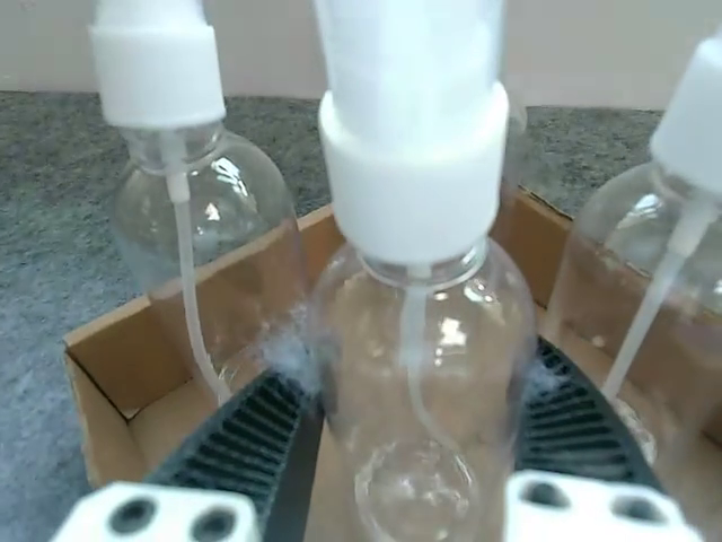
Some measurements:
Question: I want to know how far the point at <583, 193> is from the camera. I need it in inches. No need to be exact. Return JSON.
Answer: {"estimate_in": 9}

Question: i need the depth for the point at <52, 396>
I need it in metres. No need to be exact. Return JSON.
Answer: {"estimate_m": 0.19}

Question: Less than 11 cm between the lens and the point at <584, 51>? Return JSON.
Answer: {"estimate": false}

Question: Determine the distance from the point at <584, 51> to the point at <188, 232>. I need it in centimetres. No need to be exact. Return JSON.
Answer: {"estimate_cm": 25}

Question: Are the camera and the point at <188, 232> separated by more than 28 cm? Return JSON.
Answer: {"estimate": false}

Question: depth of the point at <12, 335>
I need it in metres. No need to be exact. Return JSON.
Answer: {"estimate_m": 0.21}

